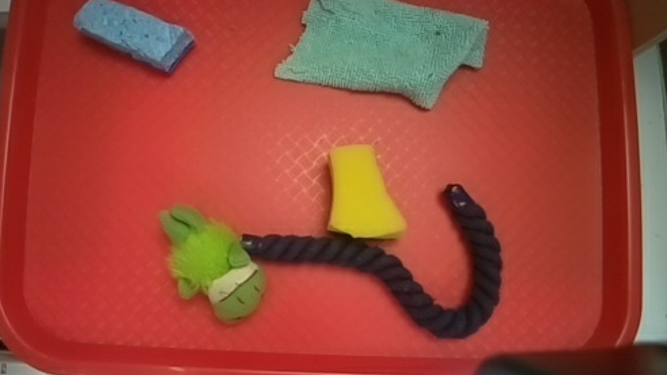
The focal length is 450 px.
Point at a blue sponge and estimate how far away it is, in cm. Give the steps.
Pixel: (133, 30)
Opposite edges: (123, 53), (143, 11)
Size in the image = √((143 − 123)² + (53 − 11)²) = 47 px
True size ≈ 2.9 cm
Distance from the camera = focal length × true size ÷ size in the image = 450 × 2.9 ÷ 47 = 27.8 cm
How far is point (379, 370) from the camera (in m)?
0.253
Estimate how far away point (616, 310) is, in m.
0.257
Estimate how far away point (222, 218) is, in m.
0.269
